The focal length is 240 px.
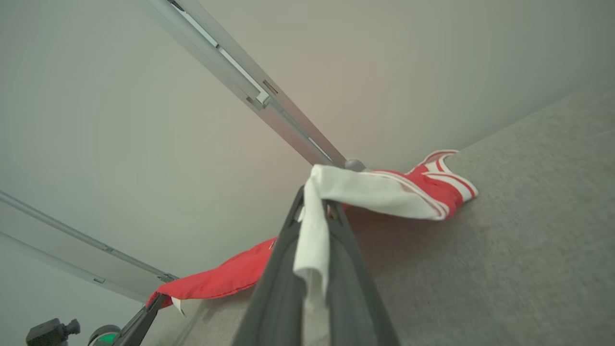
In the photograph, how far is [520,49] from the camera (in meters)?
0.38

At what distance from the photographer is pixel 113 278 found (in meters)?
0.95

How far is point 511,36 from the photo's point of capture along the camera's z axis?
366 mm

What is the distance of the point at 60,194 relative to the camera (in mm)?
782

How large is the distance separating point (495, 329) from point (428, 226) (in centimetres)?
8.6

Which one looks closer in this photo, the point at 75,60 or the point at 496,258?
the point at 496,258

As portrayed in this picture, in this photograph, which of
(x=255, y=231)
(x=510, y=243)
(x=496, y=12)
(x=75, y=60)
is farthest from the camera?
(x=255, y=231)

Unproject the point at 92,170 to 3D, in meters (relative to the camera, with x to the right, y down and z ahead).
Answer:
(-0.637, -0.003, 0.683)

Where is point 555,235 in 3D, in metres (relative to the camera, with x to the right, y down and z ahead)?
(0.151, 0.039, 0.137)

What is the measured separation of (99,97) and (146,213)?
0.42 metres

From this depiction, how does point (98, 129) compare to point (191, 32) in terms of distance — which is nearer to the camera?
point (191, 32)

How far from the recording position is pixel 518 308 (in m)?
0.13

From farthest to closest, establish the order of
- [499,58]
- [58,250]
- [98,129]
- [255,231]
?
[58,250], [255,231], [98,129], [499,58]

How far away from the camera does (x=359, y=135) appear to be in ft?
1.71

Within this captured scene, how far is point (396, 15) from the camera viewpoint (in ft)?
1.22

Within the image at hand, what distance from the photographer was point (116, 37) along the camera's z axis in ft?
1.43

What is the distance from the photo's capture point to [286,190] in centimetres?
64.6

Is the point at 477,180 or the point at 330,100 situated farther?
the point at 330,100

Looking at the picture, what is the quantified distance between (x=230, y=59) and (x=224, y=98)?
0.264 feet

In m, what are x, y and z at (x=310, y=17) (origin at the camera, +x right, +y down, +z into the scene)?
(0.006, -0.257, 0.388)

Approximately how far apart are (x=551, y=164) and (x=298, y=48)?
15.23 inches

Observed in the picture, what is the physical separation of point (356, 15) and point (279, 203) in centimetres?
48.7

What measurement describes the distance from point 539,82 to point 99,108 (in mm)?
919
